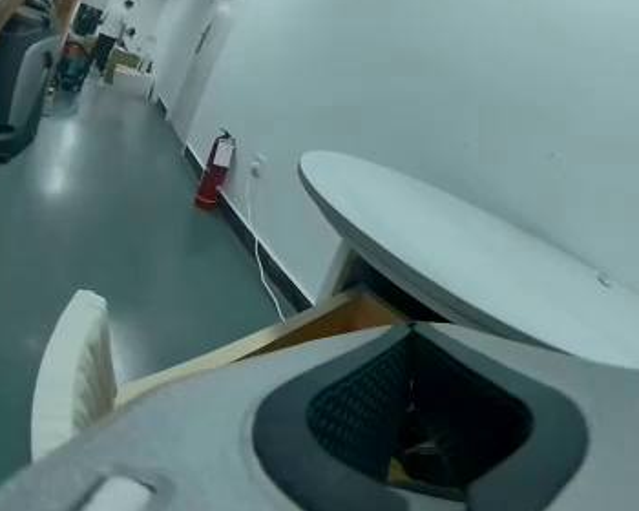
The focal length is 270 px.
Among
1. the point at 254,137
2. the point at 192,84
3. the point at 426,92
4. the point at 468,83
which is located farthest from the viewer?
the point at 192,84

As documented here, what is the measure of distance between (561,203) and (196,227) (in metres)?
1.63

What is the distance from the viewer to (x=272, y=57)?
1.35m

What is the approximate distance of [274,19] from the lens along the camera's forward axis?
1.35 m

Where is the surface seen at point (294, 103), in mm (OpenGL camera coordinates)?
(-152, 701, -1209)

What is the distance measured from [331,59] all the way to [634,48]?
1.14m

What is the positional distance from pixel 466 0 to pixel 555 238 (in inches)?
33.21

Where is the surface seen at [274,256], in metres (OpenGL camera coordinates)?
(-0.207, -0.006, -1.348)

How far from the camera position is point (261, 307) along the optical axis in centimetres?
120.9

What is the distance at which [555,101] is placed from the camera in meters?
0.46

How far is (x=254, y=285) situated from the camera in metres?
1.30

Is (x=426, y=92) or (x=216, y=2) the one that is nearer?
(x=426, y=92)

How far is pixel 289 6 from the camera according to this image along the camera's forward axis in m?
1.26

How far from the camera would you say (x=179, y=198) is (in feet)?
5.65

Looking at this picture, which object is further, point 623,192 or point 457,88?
point 457,88

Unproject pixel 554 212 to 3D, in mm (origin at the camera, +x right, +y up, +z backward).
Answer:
(580, 83, -521)

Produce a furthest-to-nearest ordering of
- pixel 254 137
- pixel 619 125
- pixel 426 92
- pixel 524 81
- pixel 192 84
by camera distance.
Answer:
pixel 192 84, pixel 254 137, pixel 426 92, pixel 524 81, pixel 619 125

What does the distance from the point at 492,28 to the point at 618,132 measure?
1.663 ft

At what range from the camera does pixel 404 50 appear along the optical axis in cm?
77.1

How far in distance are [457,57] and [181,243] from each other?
1433 mm

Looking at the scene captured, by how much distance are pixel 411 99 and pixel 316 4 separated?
2.964ft

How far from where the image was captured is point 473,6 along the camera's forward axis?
558 mm
